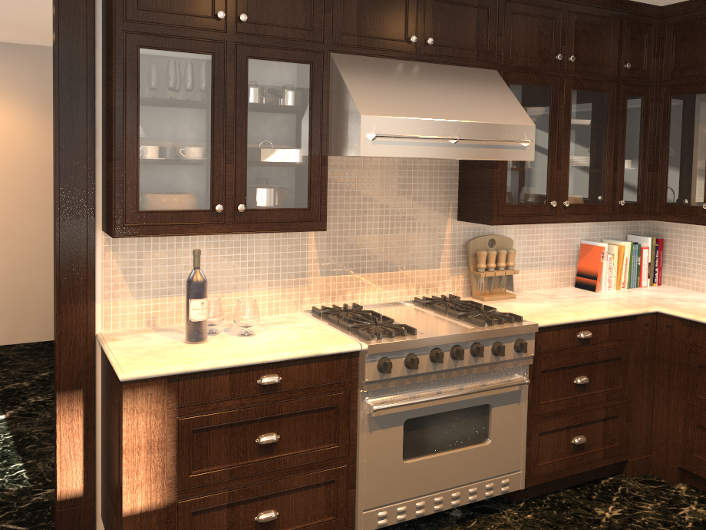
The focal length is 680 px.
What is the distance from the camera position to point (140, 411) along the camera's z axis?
2455 mm

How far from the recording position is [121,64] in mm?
2525

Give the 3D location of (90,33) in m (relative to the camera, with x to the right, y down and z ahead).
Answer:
(-1.08, -0.95, 2.72)

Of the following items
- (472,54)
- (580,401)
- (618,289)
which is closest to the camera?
(472,54)

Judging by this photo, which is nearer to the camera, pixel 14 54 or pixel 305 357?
pixel 305 357

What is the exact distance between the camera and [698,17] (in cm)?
360

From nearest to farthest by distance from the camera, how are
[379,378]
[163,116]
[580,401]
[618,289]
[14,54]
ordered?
1. [163,116]
2. [379,378]
3. [580,401]
4. [618,289]
5. [14,54]

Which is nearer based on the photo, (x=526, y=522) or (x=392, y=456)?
(x=392, y=456)

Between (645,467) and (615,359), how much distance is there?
0.66 metres

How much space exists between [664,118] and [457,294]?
1.60 meters

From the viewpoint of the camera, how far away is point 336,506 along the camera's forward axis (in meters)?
2.89

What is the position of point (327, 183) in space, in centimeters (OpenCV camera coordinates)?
(-11, -36, 299)

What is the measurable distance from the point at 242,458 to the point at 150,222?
977 mm

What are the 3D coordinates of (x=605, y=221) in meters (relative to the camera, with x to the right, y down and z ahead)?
(1.44, -0.25, 3.83)

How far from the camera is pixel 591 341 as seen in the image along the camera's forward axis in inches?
136

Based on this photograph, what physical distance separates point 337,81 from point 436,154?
0.53 metres

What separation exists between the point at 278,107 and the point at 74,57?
0.84m

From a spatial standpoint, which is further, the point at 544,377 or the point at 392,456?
the point at 544,377

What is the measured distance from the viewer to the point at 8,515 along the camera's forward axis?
326cm

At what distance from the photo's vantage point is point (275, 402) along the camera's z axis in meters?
2.69

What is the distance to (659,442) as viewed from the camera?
146 inches

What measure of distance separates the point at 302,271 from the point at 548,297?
1444 mm

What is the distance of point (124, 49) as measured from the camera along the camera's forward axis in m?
2.52
